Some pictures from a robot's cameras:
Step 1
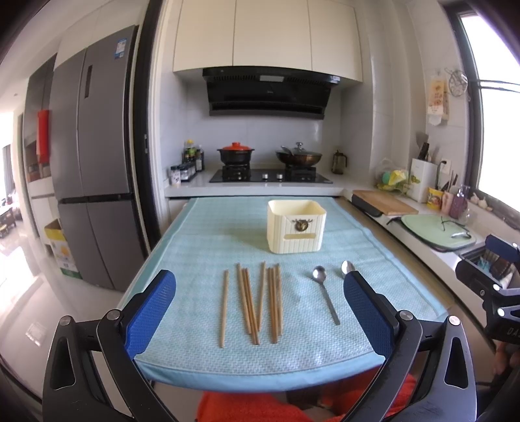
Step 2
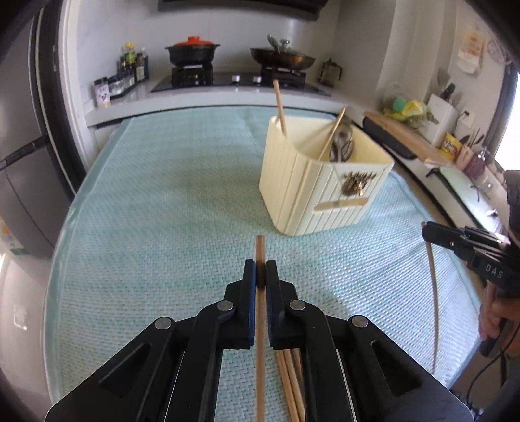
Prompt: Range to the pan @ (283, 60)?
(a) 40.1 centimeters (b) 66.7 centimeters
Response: (b)

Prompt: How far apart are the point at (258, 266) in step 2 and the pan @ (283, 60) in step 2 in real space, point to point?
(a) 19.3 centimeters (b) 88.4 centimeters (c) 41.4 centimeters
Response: (b)

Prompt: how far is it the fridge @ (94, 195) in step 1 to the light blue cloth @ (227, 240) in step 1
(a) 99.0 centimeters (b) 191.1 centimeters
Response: (a)

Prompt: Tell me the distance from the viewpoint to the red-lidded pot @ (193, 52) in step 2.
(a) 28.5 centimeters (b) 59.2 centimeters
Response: (b)

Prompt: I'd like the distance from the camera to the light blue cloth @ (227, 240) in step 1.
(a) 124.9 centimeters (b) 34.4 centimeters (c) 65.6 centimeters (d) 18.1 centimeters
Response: (c)

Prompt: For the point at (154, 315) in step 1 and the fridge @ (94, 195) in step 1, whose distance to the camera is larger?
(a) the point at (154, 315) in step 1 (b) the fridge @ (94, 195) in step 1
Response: (b)

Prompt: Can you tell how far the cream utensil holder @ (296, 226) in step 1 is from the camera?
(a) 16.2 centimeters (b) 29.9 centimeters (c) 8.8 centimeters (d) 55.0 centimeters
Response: (d)

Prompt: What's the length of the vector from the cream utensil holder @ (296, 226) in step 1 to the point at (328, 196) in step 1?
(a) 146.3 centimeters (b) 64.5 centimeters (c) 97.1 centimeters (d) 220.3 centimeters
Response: (b)

